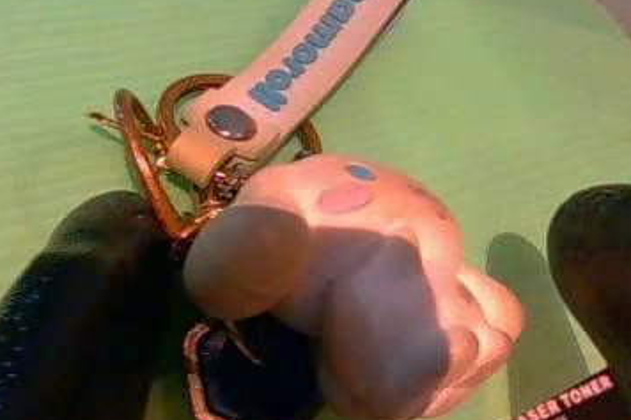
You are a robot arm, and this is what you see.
Tap the white tag near (238, 123) on its right side, camera view. Does the white tag near (238, 123) end up closer or farther, relative to the cream-pink figurine hook?

farther

To stop the white tag near (238, 123) from being pushed sideways into the cream-pink figurine hook, which side of the white tag near (238, 123) should a stopper go on, right or left, as the camera sees it?

right

